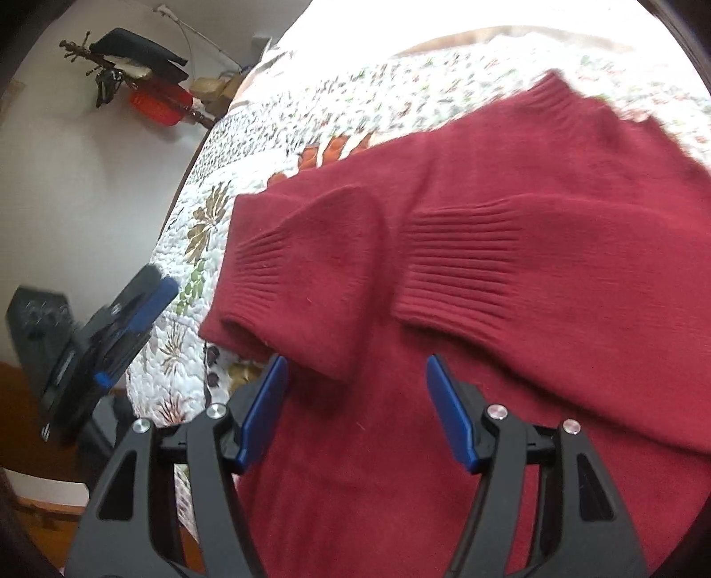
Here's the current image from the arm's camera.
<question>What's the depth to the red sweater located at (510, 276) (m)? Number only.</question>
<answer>0.127</answer>
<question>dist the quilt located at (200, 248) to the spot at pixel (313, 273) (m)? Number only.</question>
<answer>0.260</answer>
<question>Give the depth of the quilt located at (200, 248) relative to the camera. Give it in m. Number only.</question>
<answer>0.346</answer>
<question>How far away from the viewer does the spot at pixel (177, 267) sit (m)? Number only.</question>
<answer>0.381</answer>
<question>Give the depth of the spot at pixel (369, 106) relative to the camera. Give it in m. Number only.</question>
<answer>0.257</answer>
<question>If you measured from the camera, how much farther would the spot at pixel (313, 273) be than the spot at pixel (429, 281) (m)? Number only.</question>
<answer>0.034</answer>
